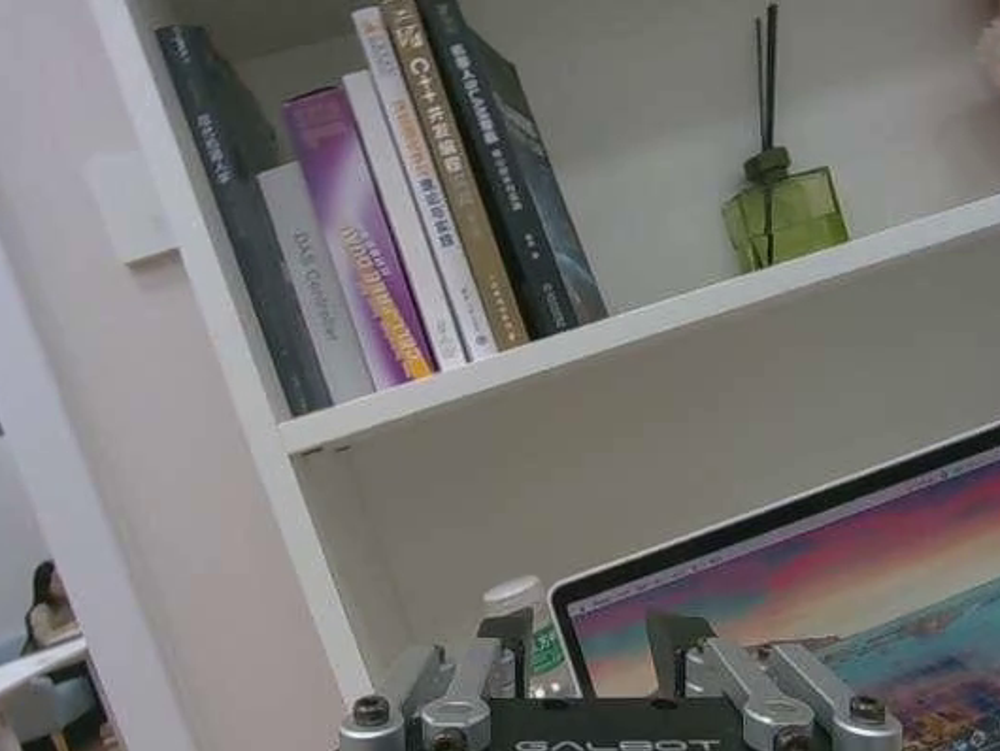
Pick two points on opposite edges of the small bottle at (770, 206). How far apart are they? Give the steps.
Real span ≈ 9.8 cm
Edge pixels: (726, 221), (832, 187)
Span in the image = √((832 - 726)² + (221 - 187)²) = 111 px
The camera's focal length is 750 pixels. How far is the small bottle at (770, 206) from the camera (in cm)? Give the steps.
Depth = focal length × real span / span in the image = 750 × 9.8 / 111 = 66.2 cm
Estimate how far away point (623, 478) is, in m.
0.697
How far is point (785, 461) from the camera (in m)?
0.719
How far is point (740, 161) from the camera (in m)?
0.701
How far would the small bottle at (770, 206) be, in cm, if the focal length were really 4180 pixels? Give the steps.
Depth = focal length × real span / span in the image = 4180 × 9.8 / 111 = 369.0 cm
